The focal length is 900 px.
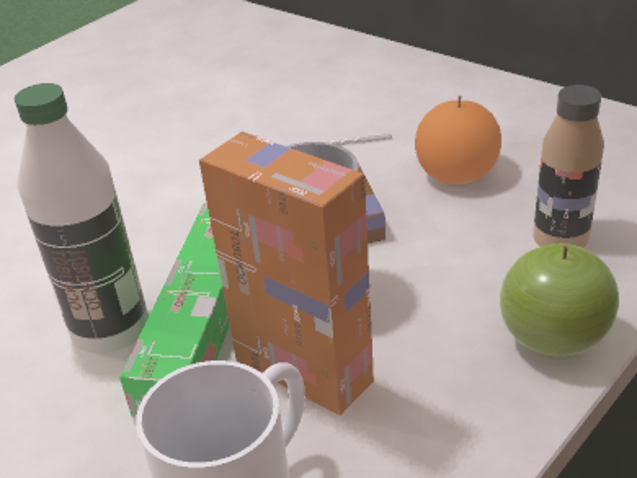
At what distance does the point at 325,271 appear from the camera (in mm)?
517

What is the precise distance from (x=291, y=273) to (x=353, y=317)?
0.169 ft

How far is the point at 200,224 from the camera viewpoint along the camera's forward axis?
28.01 inches

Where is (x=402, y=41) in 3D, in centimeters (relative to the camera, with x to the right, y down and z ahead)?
(11.2, -26.1, 122.1)

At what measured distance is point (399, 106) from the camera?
92.1 centimetres

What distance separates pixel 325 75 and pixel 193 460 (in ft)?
1.813

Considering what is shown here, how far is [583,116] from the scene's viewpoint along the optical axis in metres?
0.649

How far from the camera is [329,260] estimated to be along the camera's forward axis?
1.683ft

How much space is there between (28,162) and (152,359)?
149 millimetres

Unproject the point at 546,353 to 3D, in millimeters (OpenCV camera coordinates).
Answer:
(153, 77, 600)

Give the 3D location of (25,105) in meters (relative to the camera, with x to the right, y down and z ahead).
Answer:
(-0.179, -0.081, 0.556)

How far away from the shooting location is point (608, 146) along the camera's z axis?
83.3 cm

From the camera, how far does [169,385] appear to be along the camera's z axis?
19.53 inches

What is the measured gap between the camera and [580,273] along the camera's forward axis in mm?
582

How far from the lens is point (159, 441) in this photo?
0.501 metres
